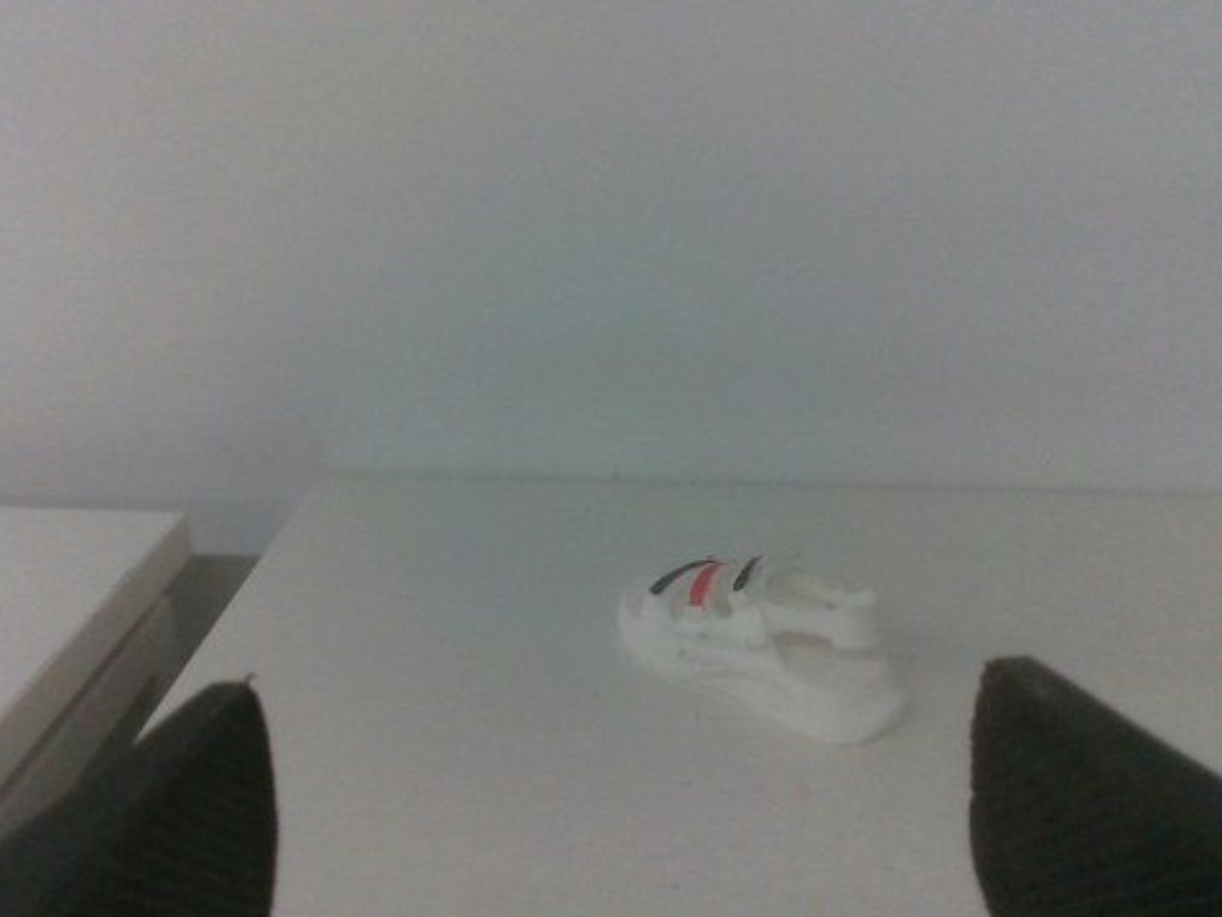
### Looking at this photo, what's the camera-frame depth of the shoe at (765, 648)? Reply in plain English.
Relative to the camera, the shoe at (765, 648) sits at a depth of 47.4 cm.

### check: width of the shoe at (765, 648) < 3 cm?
nope

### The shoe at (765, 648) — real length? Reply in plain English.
Lengthwise, the shoe at (765, 648) comes in at around 11.8 cm.

